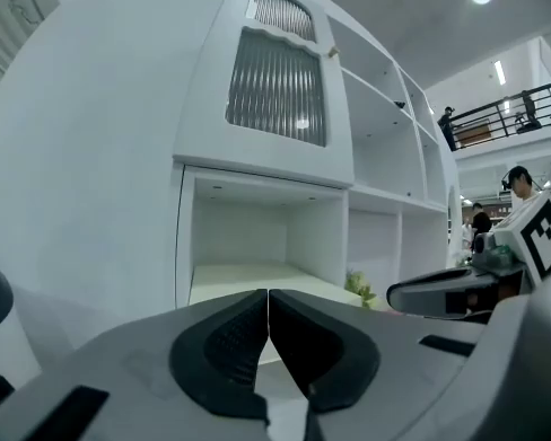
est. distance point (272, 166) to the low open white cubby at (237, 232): 27 centimetres
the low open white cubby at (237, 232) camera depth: 45 centimetres
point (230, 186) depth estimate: 25 centimetres
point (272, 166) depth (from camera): 23 centimetres
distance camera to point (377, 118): 50 centimetres
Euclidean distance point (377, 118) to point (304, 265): 56 centimetres
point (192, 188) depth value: 20 centimetres
